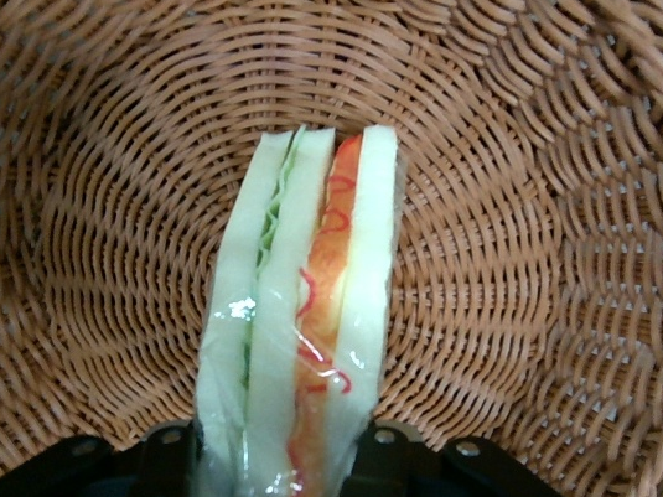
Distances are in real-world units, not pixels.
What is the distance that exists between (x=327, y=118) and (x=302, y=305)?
3.51 inches

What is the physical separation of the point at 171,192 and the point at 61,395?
108 mm

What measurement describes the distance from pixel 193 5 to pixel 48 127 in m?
0.074

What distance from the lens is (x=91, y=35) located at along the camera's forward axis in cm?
17.0

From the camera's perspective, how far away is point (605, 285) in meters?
0.172

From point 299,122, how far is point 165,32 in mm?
58

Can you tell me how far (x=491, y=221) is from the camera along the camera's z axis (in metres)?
0.186

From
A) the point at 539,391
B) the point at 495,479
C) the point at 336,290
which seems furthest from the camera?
the point at 539,391

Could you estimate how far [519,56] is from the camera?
160 millimetres

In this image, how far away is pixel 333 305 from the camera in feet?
0.423

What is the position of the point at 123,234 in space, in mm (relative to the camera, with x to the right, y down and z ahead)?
(-88, -6, 202)

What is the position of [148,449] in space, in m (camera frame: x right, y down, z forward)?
(-0.042, 0.046, 0.107)

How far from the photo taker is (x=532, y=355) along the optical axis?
19.8 cm

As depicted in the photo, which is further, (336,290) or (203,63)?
(203,63)

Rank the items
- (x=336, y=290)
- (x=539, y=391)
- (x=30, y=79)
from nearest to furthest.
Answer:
(x=336, y=290) < (x=30, y=79) < (x=539, y=391)

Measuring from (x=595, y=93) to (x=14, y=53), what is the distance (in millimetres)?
190

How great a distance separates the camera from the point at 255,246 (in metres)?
0.138

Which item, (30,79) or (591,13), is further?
(30,79)

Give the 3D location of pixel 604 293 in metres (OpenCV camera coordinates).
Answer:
(0.098, 0.016, 0.173)

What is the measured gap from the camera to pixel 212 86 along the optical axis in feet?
0.609

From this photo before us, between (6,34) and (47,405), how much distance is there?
0.153 metres

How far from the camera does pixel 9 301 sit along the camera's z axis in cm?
20.2

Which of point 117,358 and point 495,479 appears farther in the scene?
point 117,358
